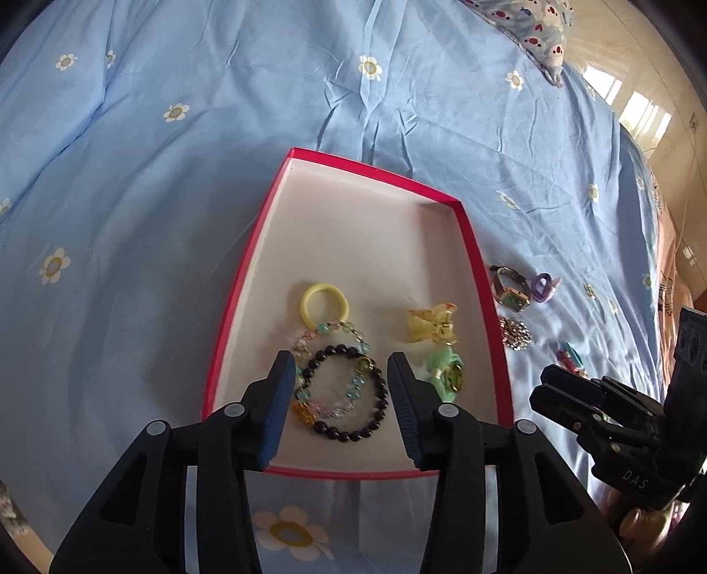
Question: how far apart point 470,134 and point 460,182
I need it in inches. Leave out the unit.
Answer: 5.4

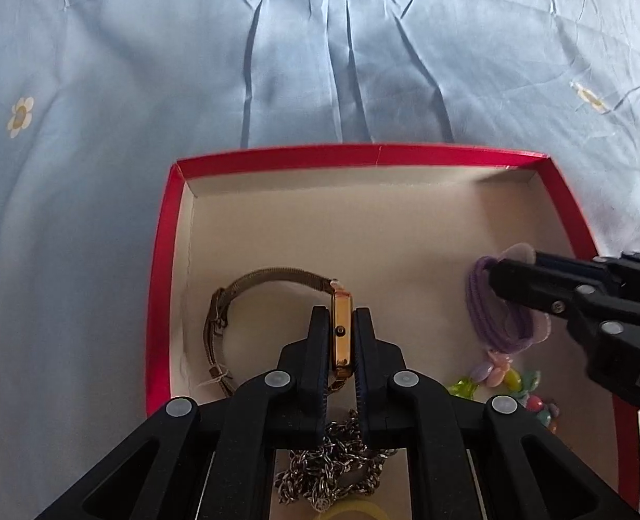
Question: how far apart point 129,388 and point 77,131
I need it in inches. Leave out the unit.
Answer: 8.2

